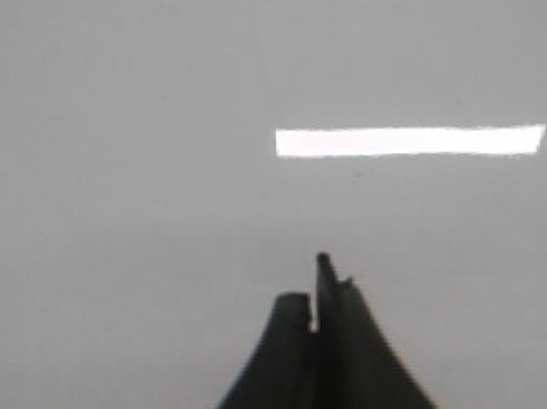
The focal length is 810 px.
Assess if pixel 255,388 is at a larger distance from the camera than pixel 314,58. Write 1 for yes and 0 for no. 0
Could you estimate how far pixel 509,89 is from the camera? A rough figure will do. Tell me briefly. Close to 14 inches.
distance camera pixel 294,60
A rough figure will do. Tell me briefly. Pixel 294,60 sits about 15 inches away.
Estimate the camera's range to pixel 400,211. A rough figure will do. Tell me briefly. It's roughly 14 inches from the lens.
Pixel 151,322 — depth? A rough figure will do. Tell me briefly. Roughly 15 inches.
